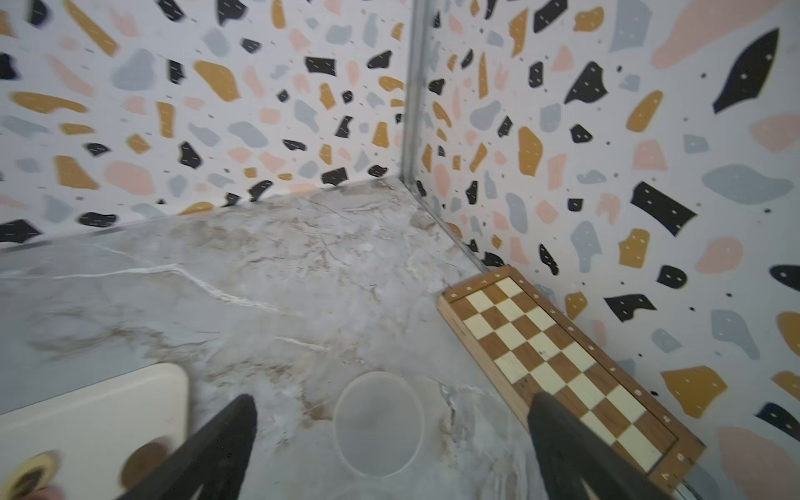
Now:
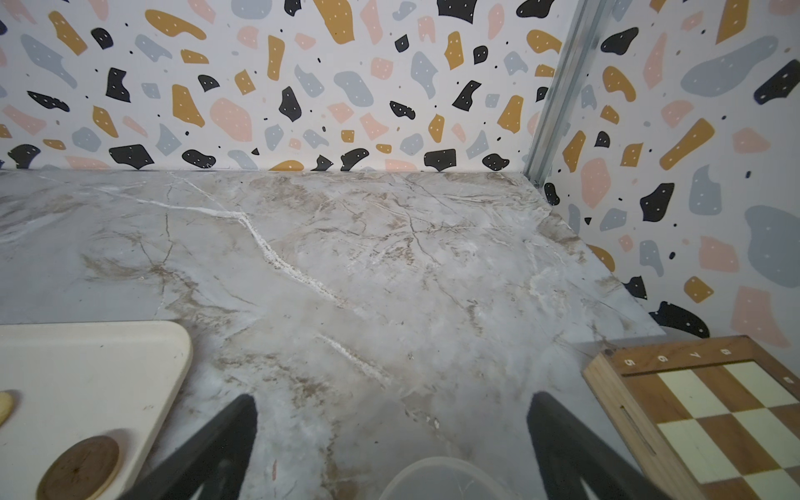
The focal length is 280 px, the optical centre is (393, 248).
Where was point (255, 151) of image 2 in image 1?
[161, 201]
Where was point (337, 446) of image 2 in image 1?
[307, 393]
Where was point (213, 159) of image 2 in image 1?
[114, 216]
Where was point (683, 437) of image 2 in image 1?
[473, 322]
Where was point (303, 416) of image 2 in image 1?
[281, 386]
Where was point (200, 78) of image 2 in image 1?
[87, 146]
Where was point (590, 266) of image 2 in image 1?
[442, 241]
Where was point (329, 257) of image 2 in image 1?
[265, 281]
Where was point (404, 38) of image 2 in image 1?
[283, 91]
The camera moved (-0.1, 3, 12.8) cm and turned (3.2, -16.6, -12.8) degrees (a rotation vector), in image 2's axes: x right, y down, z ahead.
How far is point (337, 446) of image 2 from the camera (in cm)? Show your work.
Match in image 1: (307, 393)
Lens distortion: small, but non-square pixels can throw off triangulation
Estimated depth: about 16.8 cm
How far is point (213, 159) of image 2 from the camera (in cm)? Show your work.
Match in image 1: (114, 216)
Lens distortion: small
With the camera's turn undone = (114, 216) rotated by (-3.2, 16.6, 12.8) degrees = (252, 195)
Disparity in x = 252 - 213 = 39 px
Pixels from centre = 252 - 393 = -141 px
Depth = (focal length * move right - pixels from centre * move ahead) / disparity = (280 * (-0.1) - (-141) * 12.8) / 39 = (-28 - (-1804.8)) / 39 = 1776.8 / 39 = 45.6 cm
